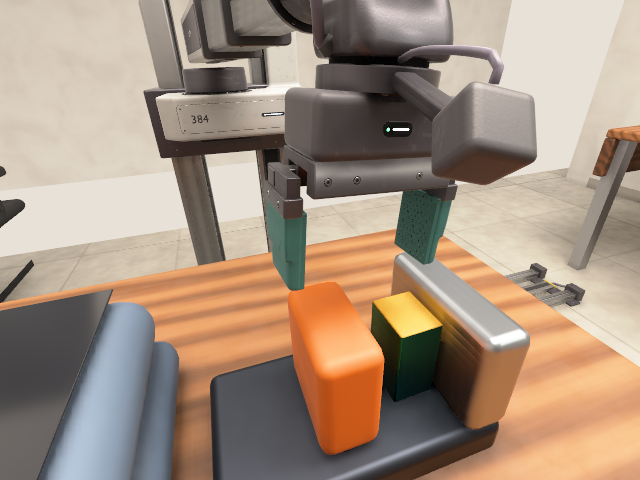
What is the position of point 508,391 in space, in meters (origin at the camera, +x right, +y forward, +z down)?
(0.145, 0.249, 0.116)

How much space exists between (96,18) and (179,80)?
10.854 feet

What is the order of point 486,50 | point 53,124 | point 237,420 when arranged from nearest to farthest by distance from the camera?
point 486,50 < point 237,420 < point 53,124

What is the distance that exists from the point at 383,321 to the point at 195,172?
836 millimetres

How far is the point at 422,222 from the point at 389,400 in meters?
0.17

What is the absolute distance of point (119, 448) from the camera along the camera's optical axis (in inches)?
8.02

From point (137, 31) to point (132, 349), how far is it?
4012 millimetres

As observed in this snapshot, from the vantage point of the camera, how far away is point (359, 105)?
0.16m

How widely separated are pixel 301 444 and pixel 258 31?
394 millimetres

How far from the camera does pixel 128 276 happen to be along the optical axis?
74.65 inches

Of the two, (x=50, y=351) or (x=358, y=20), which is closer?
(x=358, y=20)

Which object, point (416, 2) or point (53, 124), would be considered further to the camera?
point (53, 124)

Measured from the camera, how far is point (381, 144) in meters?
0.18

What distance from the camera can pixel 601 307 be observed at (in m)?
1.52

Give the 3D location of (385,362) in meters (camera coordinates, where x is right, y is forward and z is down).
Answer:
(0.059, 0.293, 0.110)

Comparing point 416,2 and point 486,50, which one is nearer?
point 486,50

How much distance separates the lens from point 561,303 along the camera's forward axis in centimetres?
154.3

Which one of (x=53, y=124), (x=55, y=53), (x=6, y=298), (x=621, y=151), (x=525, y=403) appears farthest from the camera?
(x=53, y=124)

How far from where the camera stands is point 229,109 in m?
0.71

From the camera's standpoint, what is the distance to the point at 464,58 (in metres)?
4.41

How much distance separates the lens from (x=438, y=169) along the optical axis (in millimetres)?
111

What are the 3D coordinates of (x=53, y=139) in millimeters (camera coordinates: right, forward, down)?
(-2779, 3389, -1048)

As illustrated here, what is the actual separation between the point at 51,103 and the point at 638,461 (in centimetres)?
447.9
